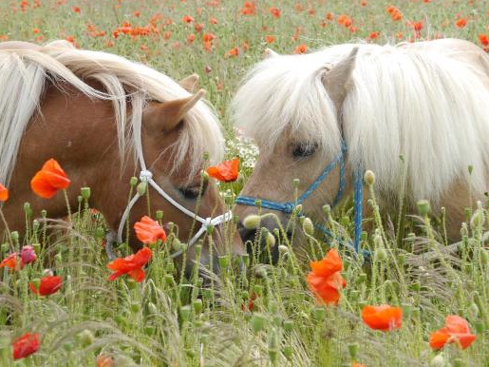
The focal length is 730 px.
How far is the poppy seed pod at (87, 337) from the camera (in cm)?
170.9
